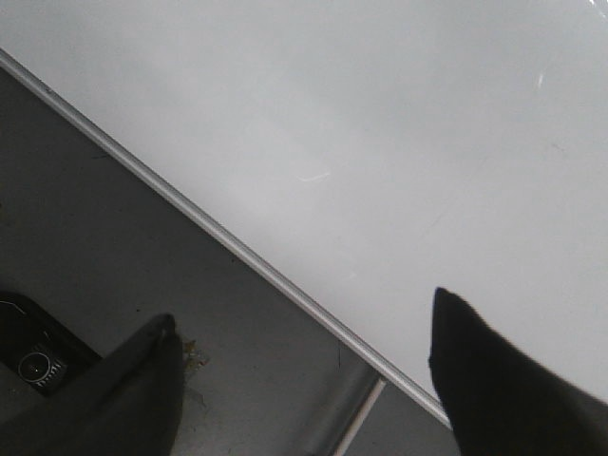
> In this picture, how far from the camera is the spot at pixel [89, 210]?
Its depth is about 113.1cm.
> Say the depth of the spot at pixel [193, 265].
Somewhere near 115.2cm.
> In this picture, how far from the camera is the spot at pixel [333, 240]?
The depth is 41.2cm.
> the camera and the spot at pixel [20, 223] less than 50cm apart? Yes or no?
no
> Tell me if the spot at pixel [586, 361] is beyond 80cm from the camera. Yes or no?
no
